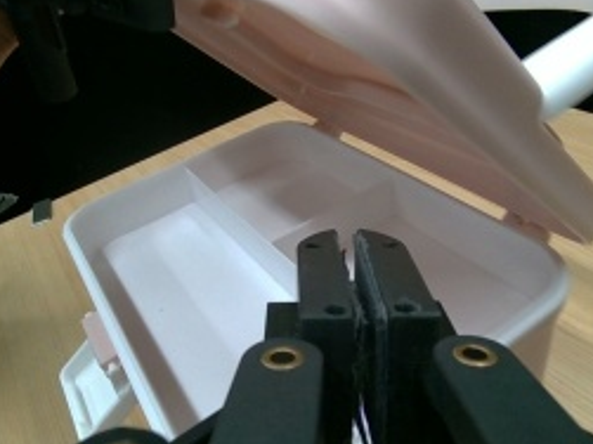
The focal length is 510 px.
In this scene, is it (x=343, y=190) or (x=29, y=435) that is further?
(x=29, y=435)

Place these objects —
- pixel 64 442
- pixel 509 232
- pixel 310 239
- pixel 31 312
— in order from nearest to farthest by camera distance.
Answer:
pixel 310 239 < pixel 509 232 < pixel 64 442 < pixel 31 312

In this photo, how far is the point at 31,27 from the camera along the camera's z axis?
0.825 ft

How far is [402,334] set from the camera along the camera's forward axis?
7.5 centimetres

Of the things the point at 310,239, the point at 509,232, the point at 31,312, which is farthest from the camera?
the point at 31,312

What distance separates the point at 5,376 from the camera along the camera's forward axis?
38.0 cm

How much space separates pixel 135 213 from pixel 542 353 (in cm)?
22.6

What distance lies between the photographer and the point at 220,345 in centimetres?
22.4

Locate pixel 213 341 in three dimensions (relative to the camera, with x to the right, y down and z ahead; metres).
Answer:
(-0.037, 0.053, 0.227)

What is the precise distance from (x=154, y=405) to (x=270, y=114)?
550 mm

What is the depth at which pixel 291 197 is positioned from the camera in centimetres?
30.4

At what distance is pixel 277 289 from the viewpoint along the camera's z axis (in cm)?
24.2

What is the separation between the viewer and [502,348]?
0.226 feet

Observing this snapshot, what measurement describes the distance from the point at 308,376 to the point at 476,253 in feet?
0.594

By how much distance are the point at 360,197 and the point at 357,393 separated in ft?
0.609

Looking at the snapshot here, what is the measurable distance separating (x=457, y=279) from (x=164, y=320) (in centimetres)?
13.7

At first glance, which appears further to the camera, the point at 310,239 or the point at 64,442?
the point at 64,442

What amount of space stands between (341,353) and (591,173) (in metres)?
0.446

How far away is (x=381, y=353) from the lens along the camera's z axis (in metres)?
0.077

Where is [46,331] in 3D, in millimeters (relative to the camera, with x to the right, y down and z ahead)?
(-202, 89, 412)

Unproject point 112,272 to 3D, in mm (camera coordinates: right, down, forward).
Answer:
(-100, 28, 280)

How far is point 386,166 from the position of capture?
0.265 m

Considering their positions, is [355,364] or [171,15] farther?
[171,15]
